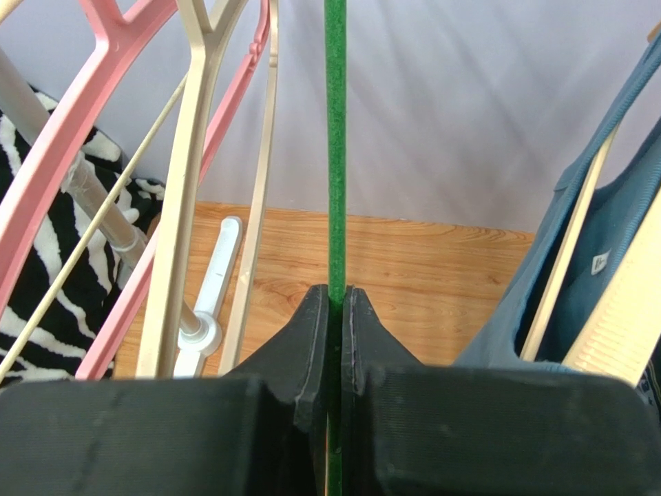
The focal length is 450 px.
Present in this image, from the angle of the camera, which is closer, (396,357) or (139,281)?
(396,357)

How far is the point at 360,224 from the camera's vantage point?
688 mm

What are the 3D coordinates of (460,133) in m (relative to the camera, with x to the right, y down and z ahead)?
(0.154, -0.136, 0.524)

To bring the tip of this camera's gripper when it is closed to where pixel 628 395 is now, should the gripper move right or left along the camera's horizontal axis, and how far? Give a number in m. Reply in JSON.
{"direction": "right", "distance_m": 0.022}

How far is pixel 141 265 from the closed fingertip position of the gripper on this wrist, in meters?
0.146

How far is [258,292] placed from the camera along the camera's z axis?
639 mm

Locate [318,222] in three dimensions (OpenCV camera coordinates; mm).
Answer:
(-19, -39, 695)

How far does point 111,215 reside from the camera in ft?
1.147

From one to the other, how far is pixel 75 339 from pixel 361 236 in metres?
0.404

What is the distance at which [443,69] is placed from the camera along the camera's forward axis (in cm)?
45.8

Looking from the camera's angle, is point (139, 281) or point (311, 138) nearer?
point (139, 281)

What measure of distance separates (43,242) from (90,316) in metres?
0.112

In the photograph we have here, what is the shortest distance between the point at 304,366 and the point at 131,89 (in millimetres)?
575

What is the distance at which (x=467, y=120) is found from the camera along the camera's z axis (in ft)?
1.662

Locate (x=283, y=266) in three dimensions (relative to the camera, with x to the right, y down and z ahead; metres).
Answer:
(-0.070, 0.028, 0.659)

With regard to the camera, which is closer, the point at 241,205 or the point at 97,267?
the point at 97,267

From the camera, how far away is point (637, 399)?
0.033m

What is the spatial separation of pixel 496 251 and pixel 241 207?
0.400m

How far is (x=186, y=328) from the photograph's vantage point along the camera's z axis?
55.9cm

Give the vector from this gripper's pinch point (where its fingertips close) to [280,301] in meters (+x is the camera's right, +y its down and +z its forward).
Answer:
(-0.071, 0.059, 0.479)

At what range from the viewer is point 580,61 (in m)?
0.425

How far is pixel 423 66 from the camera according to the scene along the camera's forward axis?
0.459 metres

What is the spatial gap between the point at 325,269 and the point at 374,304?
3.58 inches

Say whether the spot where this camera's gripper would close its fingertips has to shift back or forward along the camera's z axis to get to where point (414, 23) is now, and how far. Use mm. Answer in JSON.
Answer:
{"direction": "forward", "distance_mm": 272}

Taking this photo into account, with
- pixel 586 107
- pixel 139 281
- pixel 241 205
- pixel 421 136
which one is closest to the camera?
pixel 139 281

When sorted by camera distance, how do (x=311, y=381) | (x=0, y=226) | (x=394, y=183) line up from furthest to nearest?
1. (x=394, y=183)
2. (x=0, y=226)
3. (x=311, y=381)

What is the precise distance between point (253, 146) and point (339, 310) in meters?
0.519
